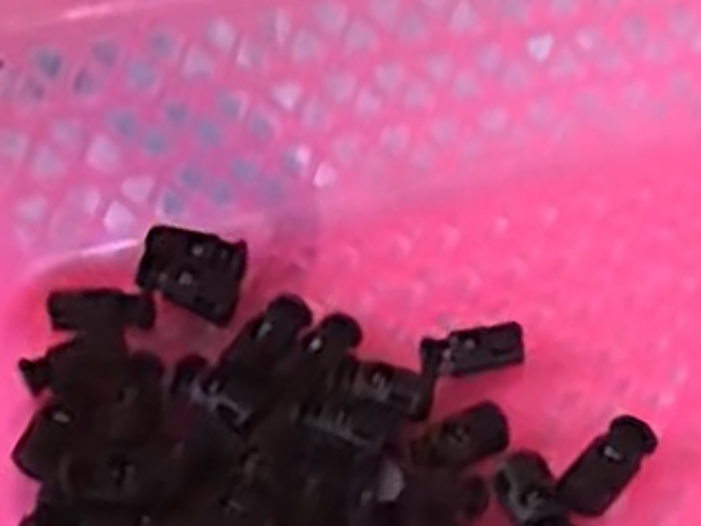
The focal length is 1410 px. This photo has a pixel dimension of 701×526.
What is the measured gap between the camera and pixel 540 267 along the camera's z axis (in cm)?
40.0

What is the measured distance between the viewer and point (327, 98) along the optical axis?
0.40 metres

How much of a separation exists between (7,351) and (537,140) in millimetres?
162

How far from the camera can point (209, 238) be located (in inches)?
15.77

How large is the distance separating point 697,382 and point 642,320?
0.087 ft

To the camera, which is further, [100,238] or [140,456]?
[100,238]

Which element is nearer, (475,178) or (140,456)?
(140,456)

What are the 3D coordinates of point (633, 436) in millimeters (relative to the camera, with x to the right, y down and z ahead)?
(70, 43, 345)

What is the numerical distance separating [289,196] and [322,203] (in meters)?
0.01

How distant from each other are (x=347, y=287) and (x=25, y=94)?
0.10 m

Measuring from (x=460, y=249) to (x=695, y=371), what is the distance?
78 millimetres

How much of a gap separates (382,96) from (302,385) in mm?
92

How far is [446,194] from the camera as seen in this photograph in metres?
0.42

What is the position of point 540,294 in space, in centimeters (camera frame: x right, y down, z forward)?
(5.3, 0.9, 39.4)

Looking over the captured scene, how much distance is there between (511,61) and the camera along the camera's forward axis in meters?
0.41

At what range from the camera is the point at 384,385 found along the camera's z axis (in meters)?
0.36

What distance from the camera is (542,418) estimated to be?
36.1cm

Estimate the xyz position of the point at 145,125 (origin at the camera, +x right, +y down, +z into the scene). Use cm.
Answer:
(-5.5, -3.7, 39.8)

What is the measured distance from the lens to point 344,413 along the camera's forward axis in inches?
13.97

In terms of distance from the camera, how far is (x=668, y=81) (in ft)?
1.39
